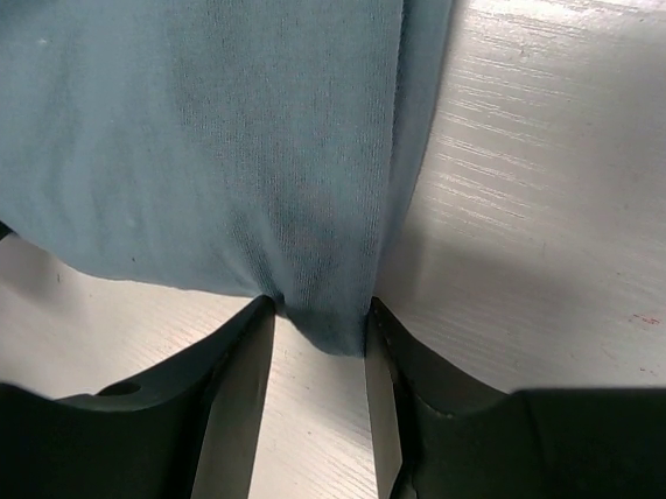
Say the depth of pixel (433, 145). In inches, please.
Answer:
4.7 inches
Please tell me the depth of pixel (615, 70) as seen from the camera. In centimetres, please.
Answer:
9.5 centimetres
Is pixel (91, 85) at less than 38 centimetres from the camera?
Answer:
Yes
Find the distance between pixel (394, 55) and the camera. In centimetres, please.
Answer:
11.7 centimetres
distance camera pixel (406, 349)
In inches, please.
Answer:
3.8 inches
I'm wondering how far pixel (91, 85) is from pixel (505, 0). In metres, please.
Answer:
0.153 metres
